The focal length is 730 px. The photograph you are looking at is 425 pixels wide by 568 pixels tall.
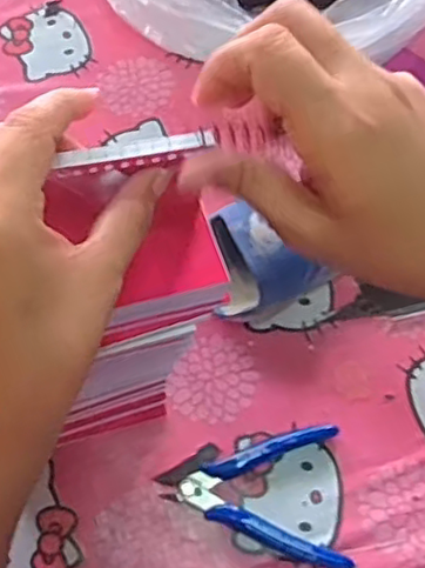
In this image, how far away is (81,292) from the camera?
0.846 feet

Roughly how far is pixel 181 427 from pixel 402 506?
0.495 ft

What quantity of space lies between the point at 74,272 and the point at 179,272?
10.2 centimetres

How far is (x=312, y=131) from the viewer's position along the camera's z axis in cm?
25.2

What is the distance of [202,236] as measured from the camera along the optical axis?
35.8 centimetres

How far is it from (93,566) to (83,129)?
1.089 feet

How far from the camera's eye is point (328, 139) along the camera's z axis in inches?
9.88

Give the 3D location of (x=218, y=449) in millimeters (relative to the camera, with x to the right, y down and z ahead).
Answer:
(2, 113, 523)

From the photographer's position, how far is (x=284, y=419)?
0.534 m

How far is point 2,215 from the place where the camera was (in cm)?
23.3

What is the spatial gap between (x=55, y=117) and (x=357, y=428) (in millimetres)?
356

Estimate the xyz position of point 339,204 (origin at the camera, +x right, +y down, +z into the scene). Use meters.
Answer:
(0.043, -0.028, 0.261)

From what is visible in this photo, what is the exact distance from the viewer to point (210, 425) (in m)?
0.528

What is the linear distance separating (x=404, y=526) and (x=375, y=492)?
0.026 meters

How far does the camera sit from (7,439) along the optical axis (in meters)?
0.252

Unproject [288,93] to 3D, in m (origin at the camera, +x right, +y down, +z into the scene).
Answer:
(0.025, -0.064, 0.249)

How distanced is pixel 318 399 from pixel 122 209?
304 millimetres

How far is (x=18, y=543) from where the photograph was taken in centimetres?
48.1
